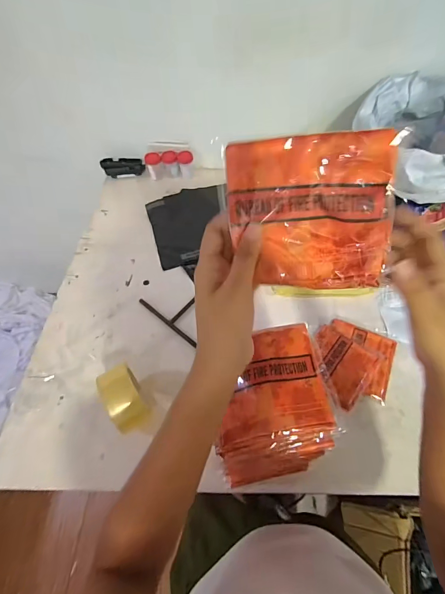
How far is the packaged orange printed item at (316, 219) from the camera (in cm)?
24.3
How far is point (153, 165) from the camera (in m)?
0.875
